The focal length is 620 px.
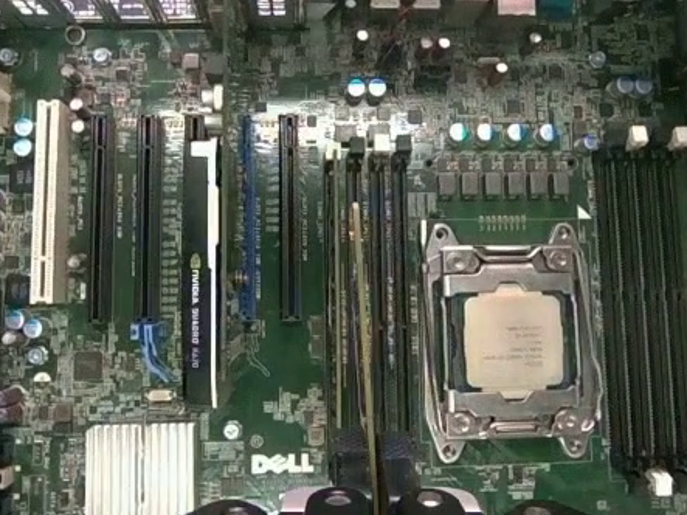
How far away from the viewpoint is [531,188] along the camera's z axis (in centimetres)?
27.4

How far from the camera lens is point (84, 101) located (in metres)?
0.27

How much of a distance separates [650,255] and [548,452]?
99 mm

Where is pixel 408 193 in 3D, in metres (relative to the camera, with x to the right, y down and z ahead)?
(0.029, -0.029, 0.277)

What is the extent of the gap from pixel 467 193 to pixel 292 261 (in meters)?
0.08

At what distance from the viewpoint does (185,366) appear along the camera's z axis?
7.82 inches

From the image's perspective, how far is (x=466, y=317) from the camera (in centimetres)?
26.8

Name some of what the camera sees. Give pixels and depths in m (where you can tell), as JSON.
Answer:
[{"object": "socket", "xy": [514, 338], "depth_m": 0.269}, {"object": "slot bank", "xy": [366, 292]}]

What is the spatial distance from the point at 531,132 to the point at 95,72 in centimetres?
20.1

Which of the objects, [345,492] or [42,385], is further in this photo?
[42,385]

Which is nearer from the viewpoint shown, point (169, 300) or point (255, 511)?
point (255, 511)

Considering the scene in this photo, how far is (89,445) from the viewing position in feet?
0.82

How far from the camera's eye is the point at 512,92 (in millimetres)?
283

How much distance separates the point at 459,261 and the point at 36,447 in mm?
197

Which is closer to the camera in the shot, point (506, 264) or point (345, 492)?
point (345, 492)

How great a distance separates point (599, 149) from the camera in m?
0.28

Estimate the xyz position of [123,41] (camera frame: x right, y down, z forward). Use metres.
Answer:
(-0.100, -0.099, 0.272)

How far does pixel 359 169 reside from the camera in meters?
0.27
